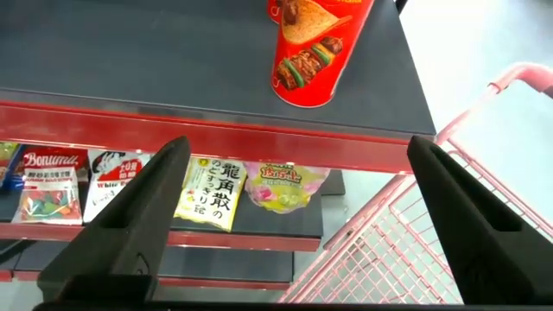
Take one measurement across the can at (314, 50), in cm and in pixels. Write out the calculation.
True span ≈ 6.0 cm
Edges: (276, 46), (350, 55)
Apparent span = √((350 − 276)² + (55 − 46)²) = 75 px
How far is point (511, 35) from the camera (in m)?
2.156
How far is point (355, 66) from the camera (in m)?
0.311
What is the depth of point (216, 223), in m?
0.610
